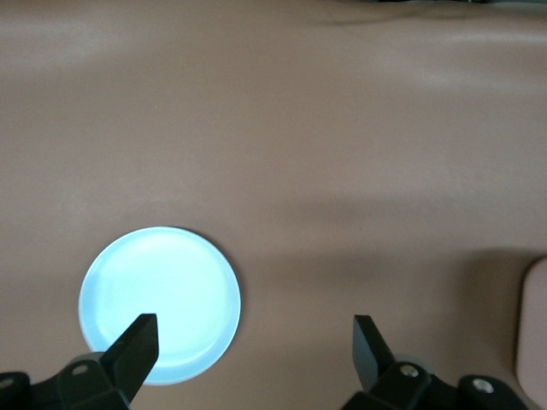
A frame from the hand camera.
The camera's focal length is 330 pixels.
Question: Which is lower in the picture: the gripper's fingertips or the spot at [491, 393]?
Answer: The spot at [491, 393] is lower in the picture.

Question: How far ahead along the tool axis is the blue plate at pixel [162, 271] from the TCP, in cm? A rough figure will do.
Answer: About 23 centimeters along the axis.

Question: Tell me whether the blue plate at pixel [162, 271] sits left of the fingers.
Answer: Yep

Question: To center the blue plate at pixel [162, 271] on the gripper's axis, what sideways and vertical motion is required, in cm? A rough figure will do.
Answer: Go 13 centimeters to the left and 3 centimeters down.

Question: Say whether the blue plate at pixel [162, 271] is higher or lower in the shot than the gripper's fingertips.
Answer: The blue plate at pixel [162, 271] is higher in the shot.

